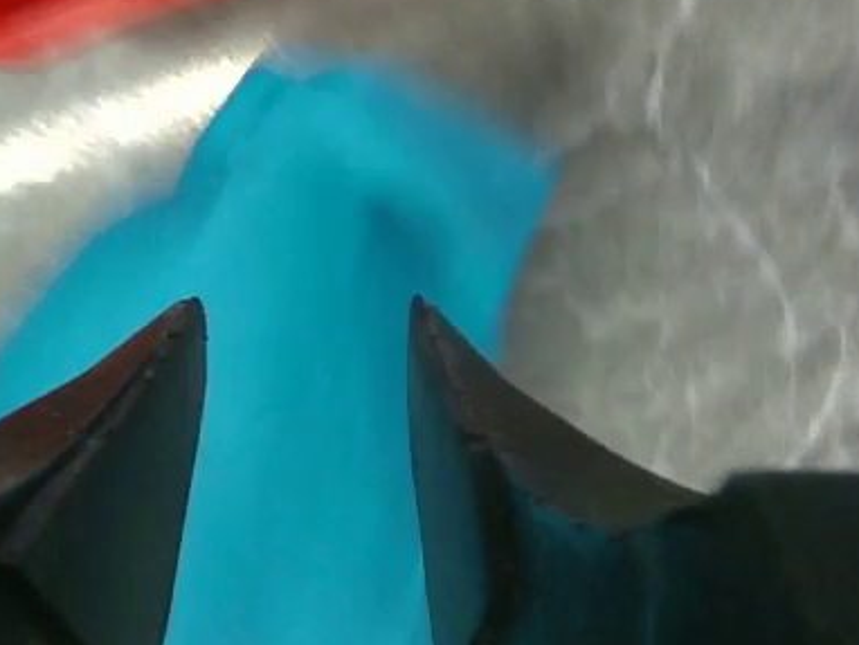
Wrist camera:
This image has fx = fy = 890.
(1) Quick one: lateral offset from the jaws to the teal cloth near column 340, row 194 (cm)? Count right as positive.
Solution: 0.6
(2) What's the remaining forward stroke to the teal cloth (cm)?
Solution: 13.7
